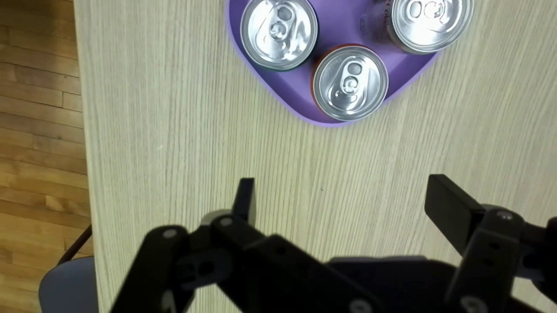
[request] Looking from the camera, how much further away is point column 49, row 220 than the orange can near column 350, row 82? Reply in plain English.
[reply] Depth difference is 1.023 m.
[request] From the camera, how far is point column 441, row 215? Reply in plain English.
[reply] 0.145 m from the camera.
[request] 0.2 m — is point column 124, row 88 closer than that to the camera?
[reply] No
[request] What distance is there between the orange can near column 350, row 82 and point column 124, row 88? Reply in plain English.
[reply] It comes to 0.251 m.
